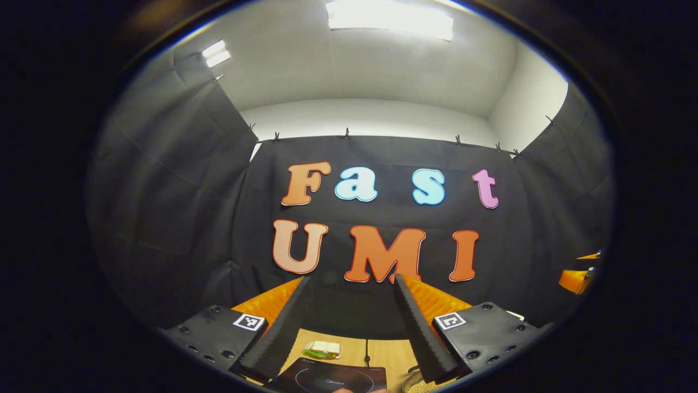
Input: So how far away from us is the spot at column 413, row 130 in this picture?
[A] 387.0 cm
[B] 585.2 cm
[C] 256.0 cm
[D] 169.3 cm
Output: D
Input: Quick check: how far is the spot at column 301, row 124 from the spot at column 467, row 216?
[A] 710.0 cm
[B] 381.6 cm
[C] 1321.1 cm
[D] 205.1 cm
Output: D
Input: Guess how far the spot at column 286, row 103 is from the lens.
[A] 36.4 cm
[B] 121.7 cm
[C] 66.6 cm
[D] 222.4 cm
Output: D
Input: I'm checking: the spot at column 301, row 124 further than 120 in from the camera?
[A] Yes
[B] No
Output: B
